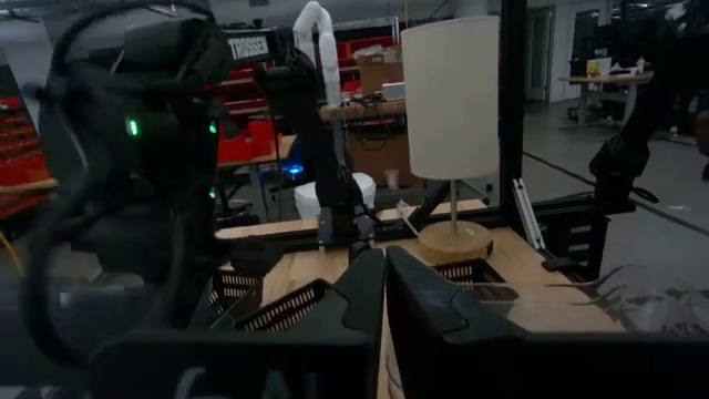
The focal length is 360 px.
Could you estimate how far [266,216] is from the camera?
310.4 centimetres

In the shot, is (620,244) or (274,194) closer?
(620,244)

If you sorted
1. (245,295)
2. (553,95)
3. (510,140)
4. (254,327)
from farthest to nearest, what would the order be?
(553,95) → (510,140) → (245,295) → (254,327)

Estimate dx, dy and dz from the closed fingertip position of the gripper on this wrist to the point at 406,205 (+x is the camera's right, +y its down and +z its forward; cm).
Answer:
(12.2, -1.3, 86.4)

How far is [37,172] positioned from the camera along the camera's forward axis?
227.0 centimetres

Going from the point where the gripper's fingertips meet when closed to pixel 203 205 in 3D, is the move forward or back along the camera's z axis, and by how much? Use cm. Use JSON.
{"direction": "forward", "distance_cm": 19.2}

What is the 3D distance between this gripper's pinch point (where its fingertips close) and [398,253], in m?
0.012

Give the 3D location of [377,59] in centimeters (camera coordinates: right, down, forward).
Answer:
(13.7, -98.3, 244.6)

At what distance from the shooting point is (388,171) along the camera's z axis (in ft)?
8.314

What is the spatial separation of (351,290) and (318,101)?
0.520 metres

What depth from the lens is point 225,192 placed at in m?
3.457

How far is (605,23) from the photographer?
182.53 inches

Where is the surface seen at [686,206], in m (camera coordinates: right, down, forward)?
(2.512, 0.026, 2.707)

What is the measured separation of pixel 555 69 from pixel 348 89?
392.0 centimetres

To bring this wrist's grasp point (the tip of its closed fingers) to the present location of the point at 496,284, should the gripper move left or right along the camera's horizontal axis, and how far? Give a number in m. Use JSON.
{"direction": "right", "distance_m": 0.204}

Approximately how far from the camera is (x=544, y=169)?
11.437 ft

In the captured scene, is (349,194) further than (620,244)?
No

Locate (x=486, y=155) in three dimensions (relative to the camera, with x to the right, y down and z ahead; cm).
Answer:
(21.8, -8.0, 60.3)

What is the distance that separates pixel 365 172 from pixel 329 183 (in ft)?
6.147

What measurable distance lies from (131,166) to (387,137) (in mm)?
2369

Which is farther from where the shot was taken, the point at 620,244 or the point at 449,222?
the point at 620,244

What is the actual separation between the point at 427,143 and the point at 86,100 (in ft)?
1.565

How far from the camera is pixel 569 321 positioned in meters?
0.496

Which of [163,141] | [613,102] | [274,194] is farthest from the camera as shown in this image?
[613,102]

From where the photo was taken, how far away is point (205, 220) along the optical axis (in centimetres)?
30.3

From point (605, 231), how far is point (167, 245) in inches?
34.86

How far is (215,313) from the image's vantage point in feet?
1.967
